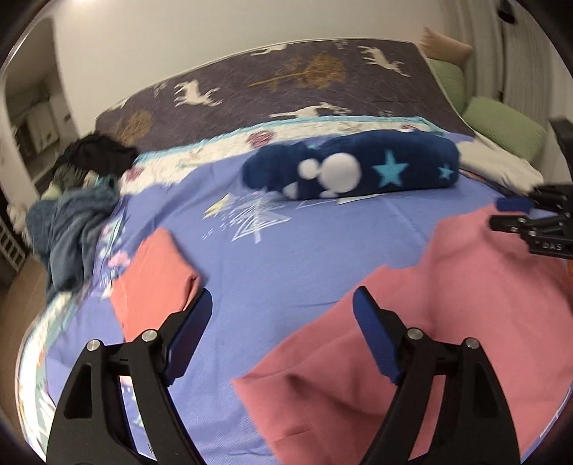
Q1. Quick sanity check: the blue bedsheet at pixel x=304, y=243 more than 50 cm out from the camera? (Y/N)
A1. N

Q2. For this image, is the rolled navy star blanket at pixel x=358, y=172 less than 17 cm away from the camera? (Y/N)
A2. N

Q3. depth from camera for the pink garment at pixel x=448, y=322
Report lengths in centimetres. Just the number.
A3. 14

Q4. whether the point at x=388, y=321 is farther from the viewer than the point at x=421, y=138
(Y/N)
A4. N

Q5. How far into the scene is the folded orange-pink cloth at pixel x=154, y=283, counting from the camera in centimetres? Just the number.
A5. 31

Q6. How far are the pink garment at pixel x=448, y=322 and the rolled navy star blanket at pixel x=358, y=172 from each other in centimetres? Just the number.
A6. 23

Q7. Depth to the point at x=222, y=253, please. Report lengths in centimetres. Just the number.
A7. 30

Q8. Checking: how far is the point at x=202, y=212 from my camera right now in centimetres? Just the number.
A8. 46

